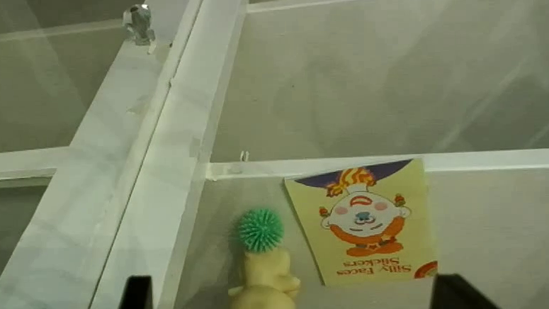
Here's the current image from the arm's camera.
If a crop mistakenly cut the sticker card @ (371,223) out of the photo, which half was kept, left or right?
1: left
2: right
1: left
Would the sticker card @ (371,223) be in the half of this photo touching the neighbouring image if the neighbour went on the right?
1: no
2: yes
2: yes
